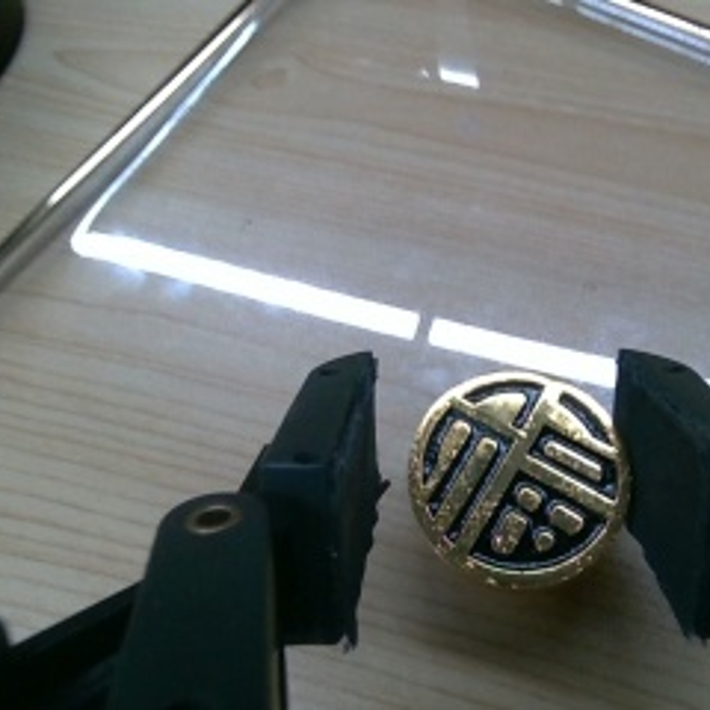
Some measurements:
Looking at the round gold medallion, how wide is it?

30 millimeters

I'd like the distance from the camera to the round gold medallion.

87 millimeters

